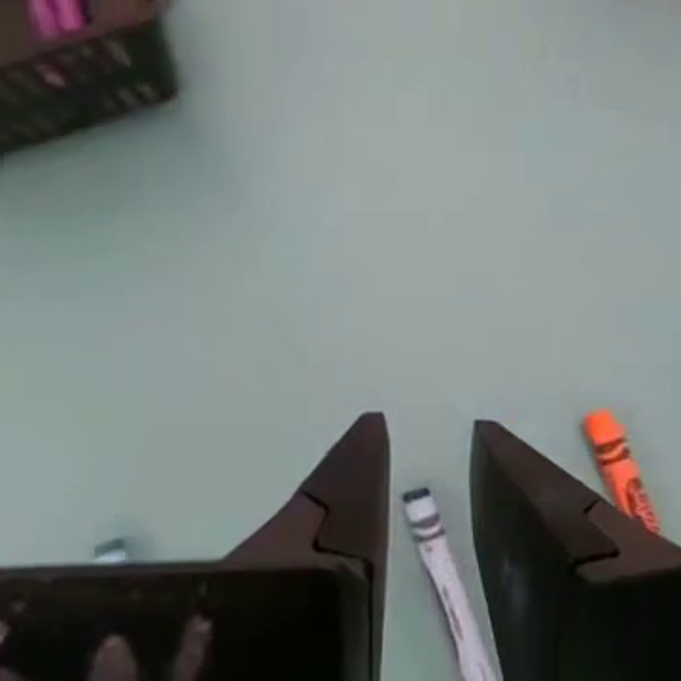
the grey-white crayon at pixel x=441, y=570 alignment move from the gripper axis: right 7 millimeters, down 58 millimeters
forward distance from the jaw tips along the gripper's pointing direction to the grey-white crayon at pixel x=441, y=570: 35 millimeters
